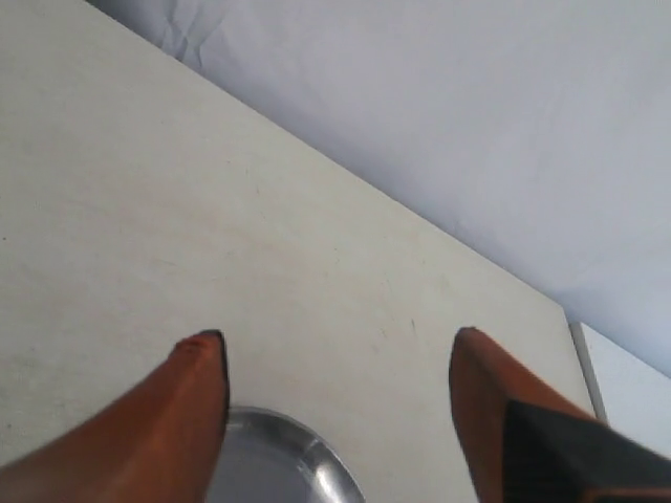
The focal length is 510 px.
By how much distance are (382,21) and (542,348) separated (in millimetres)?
604

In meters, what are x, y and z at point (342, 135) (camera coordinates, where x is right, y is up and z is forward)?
(0.012, 0.122, 0.679)

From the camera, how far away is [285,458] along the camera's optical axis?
399 mm

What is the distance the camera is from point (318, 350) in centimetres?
48.8

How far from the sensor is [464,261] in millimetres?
812

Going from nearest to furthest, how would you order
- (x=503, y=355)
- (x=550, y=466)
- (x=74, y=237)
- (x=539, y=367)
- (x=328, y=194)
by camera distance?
(x=550, y=466) → (x=503, y=355) → (x=74, y=237) → (x=328, y=194) → (x=539, y=367)

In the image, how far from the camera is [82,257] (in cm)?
36.4

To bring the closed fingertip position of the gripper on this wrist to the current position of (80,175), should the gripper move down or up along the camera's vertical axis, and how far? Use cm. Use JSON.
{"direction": "up", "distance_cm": 7.2}

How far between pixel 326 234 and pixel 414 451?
242 mm

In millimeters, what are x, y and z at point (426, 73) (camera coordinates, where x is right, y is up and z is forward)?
(108, 180, 603)

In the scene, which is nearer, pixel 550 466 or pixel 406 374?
pixel 550 466

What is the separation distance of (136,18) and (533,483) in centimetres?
57.8

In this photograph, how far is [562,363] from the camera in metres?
0.896

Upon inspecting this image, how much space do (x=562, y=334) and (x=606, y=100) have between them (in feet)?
1.610

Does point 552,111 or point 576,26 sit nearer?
point 576,26

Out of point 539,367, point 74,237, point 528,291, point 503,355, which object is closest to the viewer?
point 503,355

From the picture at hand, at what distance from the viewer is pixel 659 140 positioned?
68.3 centimetres

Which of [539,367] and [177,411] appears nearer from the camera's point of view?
[177,411]

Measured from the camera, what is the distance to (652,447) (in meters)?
0.958

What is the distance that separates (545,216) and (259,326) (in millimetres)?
545

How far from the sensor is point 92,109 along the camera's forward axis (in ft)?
1.405

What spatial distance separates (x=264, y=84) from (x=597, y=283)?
28.25 inches

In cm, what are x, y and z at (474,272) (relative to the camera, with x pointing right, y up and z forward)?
(22.3, -7.1, 81.9)

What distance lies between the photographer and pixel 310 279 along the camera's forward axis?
0.526 metres

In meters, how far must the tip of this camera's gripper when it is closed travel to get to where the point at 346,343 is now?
0.410

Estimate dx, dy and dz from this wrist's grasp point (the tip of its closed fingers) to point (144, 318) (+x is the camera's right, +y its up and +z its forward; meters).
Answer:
(-0.139, -0.033, 0.256)

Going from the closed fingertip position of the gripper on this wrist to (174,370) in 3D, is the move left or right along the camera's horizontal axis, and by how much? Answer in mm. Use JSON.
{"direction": "left", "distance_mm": 30}
